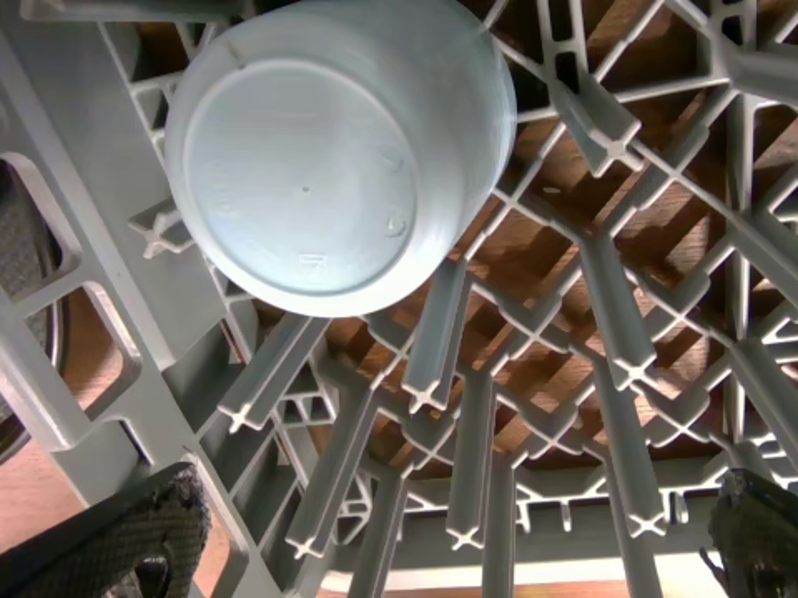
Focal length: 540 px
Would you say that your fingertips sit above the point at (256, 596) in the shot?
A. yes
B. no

A.

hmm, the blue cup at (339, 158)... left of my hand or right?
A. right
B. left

B.

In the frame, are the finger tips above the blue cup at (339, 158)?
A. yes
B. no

B.

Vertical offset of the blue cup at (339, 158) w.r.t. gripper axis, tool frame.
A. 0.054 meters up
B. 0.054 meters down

A.

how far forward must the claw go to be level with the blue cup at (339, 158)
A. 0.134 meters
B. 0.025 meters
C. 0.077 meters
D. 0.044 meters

B.

